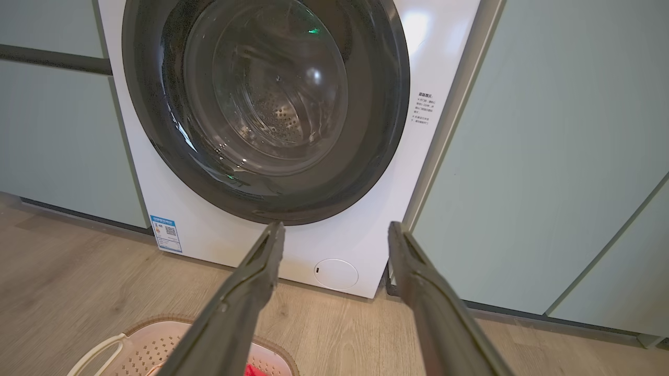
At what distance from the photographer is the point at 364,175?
0.455 m

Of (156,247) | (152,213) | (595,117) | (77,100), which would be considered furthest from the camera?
(156,247)

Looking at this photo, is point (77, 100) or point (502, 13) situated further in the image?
point (77, 100)

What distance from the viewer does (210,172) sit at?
52.3 centimetres

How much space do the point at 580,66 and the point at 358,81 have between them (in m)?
0.351

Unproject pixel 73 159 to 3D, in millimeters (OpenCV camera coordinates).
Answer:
(-620, -68, 598)

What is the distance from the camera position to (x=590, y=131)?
1.417 ft

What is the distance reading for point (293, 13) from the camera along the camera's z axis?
384 millimetres

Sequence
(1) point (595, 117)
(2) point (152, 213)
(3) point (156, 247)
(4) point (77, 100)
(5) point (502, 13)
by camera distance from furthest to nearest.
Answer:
1. (3) point (156, 247)
2. (2) point (152, 213)
3. (4) point (77, 100)
4. (1) point (595, 117)
5. (5) point (502, 13)

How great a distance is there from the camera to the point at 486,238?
1.823 feet

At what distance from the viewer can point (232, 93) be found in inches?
18.76

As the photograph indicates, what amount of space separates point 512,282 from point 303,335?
51.2 centimetres

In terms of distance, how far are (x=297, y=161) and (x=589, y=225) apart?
0.625 m

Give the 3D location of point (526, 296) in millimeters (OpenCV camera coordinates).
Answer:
(485, 272, 629)

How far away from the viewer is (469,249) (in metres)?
0.576

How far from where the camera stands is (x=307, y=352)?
0.564m

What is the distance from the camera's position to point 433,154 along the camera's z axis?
0.478 meters

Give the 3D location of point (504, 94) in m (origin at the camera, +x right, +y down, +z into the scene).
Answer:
(0.283, -0.153, 0.417)

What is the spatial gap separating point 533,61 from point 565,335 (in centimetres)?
77.9

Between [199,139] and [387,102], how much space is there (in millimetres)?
365

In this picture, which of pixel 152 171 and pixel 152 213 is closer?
pixel 152 171

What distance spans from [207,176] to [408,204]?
41.6cm

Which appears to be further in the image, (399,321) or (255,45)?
(399,321)
